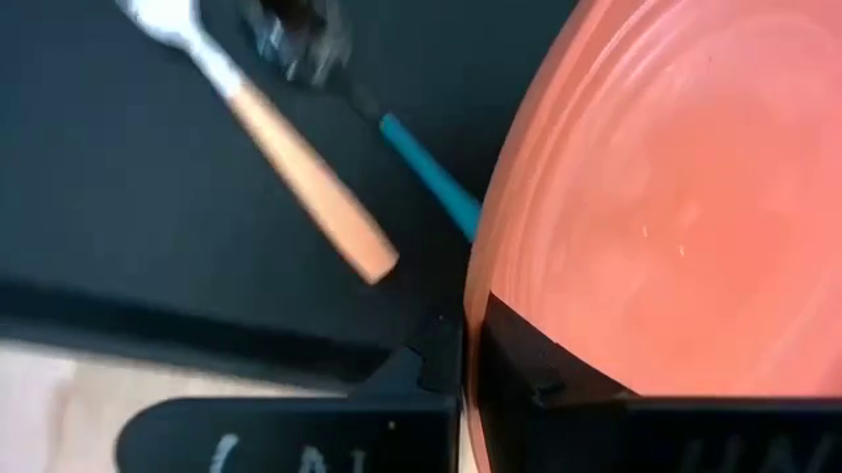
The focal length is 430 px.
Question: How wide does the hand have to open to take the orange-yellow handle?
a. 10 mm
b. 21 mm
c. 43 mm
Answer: b

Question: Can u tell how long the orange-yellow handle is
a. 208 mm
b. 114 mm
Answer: b

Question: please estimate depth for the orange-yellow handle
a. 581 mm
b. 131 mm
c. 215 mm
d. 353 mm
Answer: c

